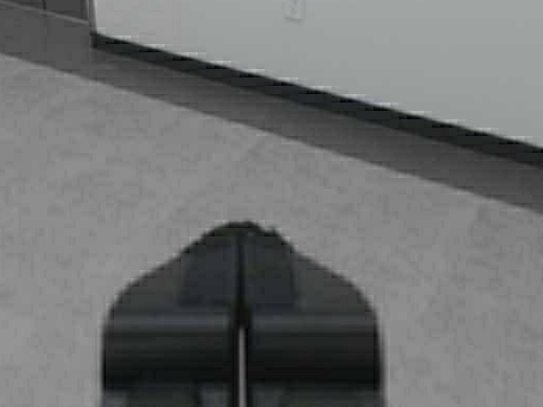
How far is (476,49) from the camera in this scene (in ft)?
7.861

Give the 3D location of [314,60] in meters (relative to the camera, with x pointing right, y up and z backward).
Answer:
(0.165, 0.555, -2.706)

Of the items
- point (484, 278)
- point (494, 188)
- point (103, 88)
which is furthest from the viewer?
point (103, 88)

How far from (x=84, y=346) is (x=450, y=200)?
1239 mm

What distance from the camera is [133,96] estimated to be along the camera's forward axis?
2.774 meters

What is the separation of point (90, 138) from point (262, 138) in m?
0.615

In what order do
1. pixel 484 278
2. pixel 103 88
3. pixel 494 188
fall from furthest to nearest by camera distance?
pixel 103 88, pixel 494 188, pixel 484 278

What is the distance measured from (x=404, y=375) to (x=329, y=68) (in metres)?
1.417

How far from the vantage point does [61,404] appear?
1.494 meters

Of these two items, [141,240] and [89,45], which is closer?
[141,240]

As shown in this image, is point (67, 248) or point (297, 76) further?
point (297, 76)

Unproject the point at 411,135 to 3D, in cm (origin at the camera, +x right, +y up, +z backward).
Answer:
(52.4, 25.5, -262.9)

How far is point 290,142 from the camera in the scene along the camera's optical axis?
2516mm

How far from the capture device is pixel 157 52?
305.3cm

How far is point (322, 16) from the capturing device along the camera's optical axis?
2.608 m

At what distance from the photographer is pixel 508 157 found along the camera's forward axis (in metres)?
2.512

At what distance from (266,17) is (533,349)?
1.625 m

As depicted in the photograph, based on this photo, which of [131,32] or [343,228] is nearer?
[343,228]

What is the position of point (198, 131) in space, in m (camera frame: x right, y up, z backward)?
(-0.270, 0.266, -2.554)

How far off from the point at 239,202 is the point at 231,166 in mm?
219

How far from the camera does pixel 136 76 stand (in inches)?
115.82

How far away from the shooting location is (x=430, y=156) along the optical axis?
2483mm

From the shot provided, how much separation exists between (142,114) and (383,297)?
1.270m
